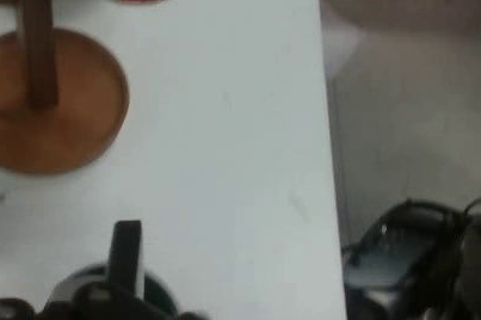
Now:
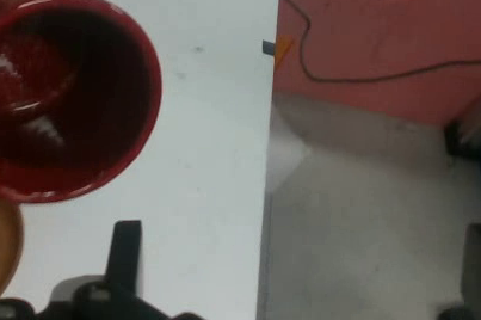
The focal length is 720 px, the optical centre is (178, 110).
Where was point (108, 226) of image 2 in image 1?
[194, 73]
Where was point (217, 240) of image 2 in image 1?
[288, 72]
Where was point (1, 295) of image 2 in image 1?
[121, 130]
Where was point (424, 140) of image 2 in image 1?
[475, 6]
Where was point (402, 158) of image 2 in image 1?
[456, 26]
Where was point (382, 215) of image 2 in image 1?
[444, 81]
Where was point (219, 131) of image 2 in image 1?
out of view
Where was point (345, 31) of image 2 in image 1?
out of view
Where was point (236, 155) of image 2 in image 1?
[293, 5]
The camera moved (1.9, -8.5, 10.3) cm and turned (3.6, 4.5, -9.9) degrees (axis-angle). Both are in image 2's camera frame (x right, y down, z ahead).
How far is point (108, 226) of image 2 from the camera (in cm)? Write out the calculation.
Match in image 1: (194, 73)
Lens distortion: small
Corrected for the turn = (194, 73) rotated by (-3.6, -4.5, 9.9) degrees = (140, 116)
Shift in y = 116 − 226 = -110 px
Pixels from centre = 116 − 110 = 6 px
Depth = (focal length × move down − pixels from centre × move ahead) ÷ shift = (720 × (-8.5) − 6 × 10.3) ÷ (-110) = (-6120 − 61.8) ÷ (-110) = -6181.8 ÷ (-110) = 56.2 cm
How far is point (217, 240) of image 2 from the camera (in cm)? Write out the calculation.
Match in image 1: (288, 72)
Lens distortion: small
Corrected for the turn = (288, 72) rotated by (-3.6, -4.5, 9.9) degrees = (232, 132)
Shift in y = 132 − 240 = -108 px
Pixels from centre = 132 − 110 = 22 px
Depth = (focal length × move down − pixels from centre × move ahead) ÷ shift = (720 × (-8.5) − 22 × 10.3) ÷ (-108) = (-6120 − 226.6) ÷ (-108) = -6346.6 ÷ (-108) = 58.8 cm
